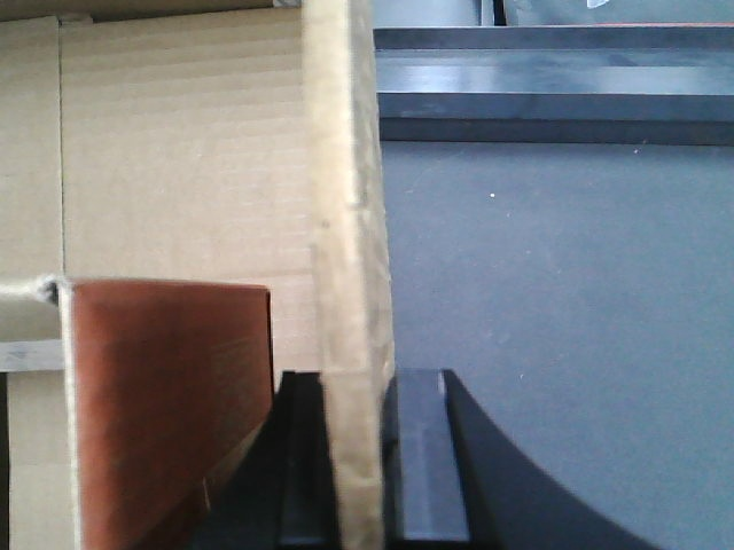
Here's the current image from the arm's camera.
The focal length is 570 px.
**How much depth separates the point at <390, 476> from the point at <268, 372>?
A: 10 inches B: 6 inches**
B

**How much depth separates the point at <328, 124> from the point at <84, 261>?
A: 26 inches B: 14 inches C: 4 inches D: 8 inches**
D

**How much depth separates the point at <218, 532> from the point at <690, 335>?
A: 32 inches B: 19 inches**
B

**what is distance of the point at <25, 316> to the camera
A: 5 inches B: 8 inches**
A

